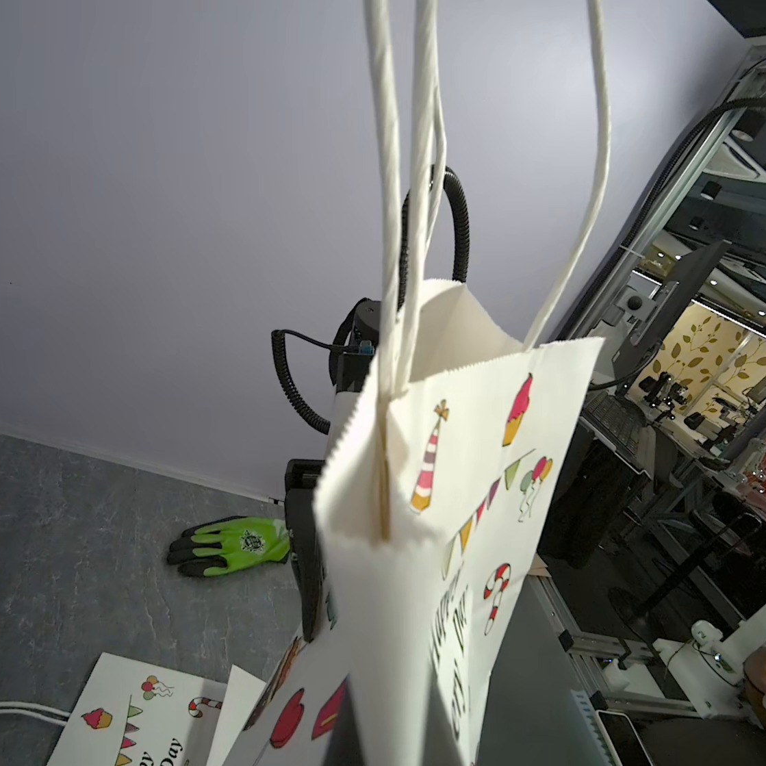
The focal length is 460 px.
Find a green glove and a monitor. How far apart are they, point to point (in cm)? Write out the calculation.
Green glove: pixel (224, 545), depth ≈ 68.1 cm
Monitor: pixel (695, 266), depth ≈ 67.8 cm
Offset across the image ≈ 79.2 cm
Depth offset = 68.1 - 67.8 = 0.3 cm
Distance = √(offset across the image² + depth offset²) = √(79.2² + 0.3²) = 79.2 cm
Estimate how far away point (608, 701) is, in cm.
81.8
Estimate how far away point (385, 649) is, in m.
0.08
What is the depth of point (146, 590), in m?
0.59
